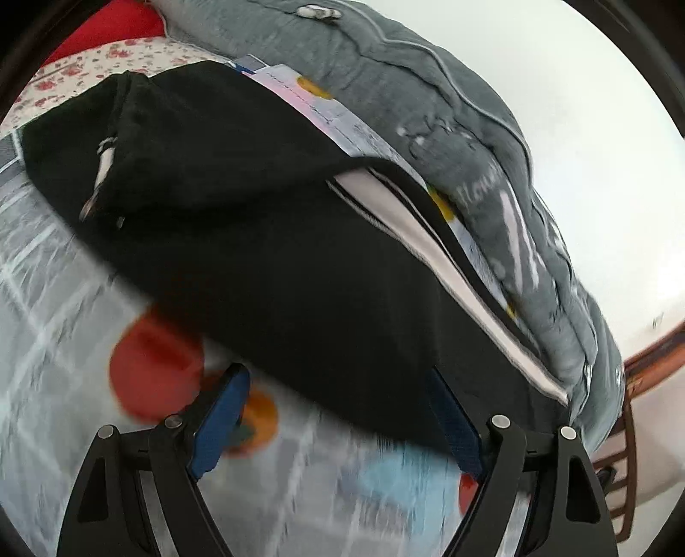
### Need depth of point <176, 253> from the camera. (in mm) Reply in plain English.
Looks like 100 millimeters.

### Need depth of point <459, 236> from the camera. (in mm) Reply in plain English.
Approximately 354 millimeters.

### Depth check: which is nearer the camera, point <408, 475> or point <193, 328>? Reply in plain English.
Point <193, 328>, it seems.

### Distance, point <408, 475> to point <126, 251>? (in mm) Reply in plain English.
Around 185 millimeters.

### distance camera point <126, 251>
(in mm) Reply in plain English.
It's 84 millimeters away.

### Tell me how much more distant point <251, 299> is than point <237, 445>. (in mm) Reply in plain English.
Around 33 millimeters, I think.

